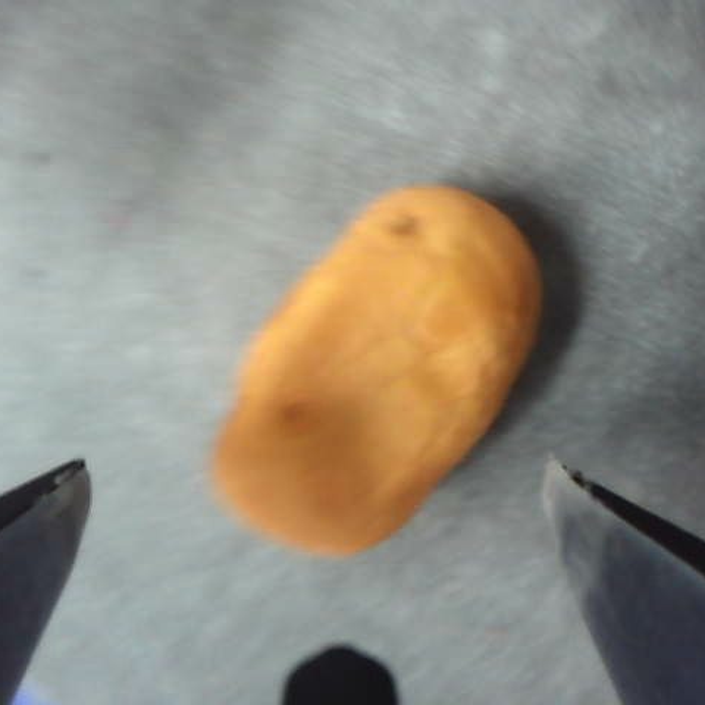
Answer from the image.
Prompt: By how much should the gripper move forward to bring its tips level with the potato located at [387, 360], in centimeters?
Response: 1.3 cm

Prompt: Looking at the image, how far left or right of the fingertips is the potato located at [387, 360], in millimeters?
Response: right: 12 mm

